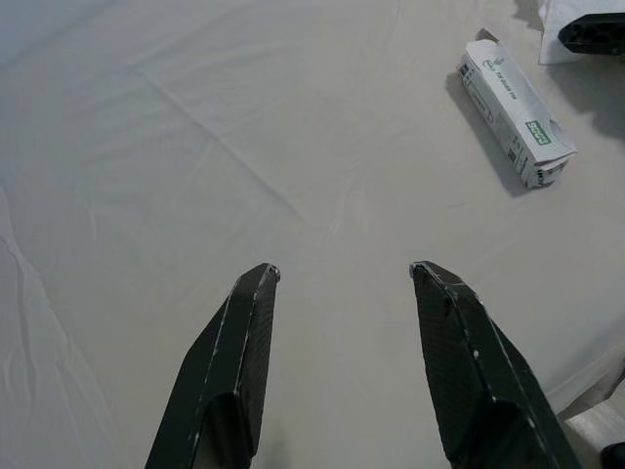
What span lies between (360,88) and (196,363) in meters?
0.379

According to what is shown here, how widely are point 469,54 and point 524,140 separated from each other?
0.104 meters

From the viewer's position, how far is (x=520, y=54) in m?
0.364

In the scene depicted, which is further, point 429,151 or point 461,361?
point 429,151

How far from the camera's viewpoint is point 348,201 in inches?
13.41

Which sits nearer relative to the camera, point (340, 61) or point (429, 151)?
point (429, 151)

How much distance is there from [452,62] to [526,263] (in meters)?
0.217

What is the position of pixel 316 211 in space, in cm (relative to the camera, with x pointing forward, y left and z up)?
(34.5, -0.1, 2.0)

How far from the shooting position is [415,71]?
39.1cm

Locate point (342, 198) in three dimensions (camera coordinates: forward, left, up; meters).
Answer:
(0.344, -0.023, 0.031)

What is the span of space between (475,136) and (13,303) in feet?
1.526

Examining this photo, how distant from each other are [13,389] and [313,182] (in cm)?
31.7

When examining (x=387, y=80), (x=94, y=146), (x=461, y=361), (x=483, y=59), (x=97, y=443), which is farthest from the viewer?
(x=94, y=146)

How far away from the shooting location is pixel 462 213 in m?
0.306

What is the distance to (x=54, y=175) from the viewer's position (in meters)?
0.480

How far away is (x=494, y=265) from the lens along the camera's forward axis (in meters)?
0.281

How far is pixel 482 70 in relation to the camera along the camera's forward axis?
33.0cm

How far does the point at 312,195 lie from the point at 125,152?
254 mm

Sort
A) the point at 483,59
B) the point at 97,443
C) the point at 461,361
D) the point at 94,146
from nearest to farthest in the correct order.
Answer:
the point at 461,361, the point at 97,443, the point at 483,59, the point at 94,146

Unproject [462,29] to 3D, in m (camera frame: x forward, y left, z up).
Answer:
(0.401, -0.150, 0.209)

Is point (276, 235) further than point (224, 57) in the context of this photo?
No

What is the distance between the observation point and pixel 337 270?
1.025 ft

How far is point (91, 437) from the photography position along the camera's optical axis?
0.980ft
